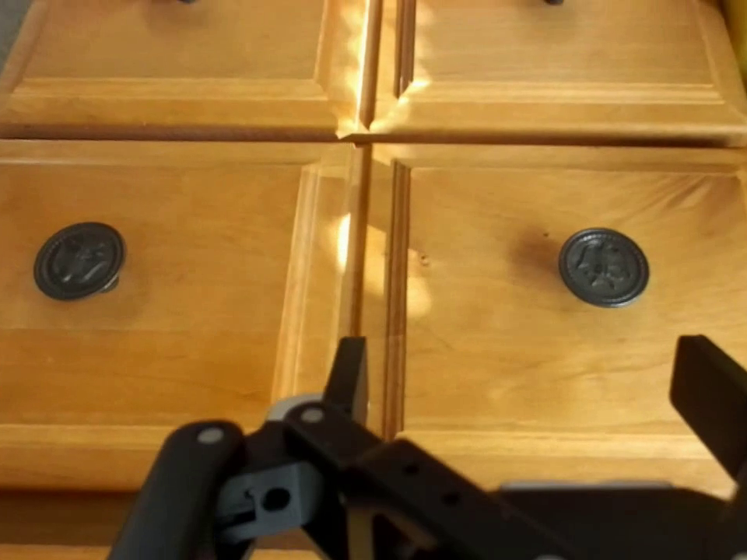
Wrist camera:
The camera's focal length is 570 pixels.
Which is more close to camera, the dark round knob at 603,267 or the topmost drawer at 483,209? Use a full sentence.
Depth-wise, of the dark round knob at 603,267 and the topmost drawer at 483,209, the nearer is the dark round knob.
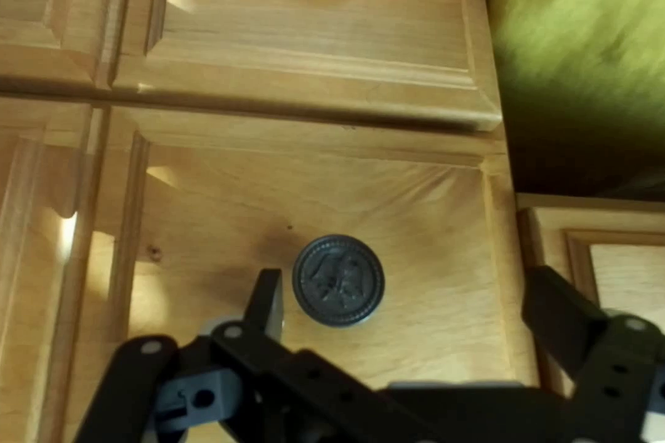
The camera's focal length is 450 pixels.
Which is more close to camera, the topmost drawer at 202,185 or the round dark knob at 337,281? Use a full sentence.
Depth-wise, of the topmost drawer at 202,185 and the round dark knob at 337,281, the nearer is the round dark knob.
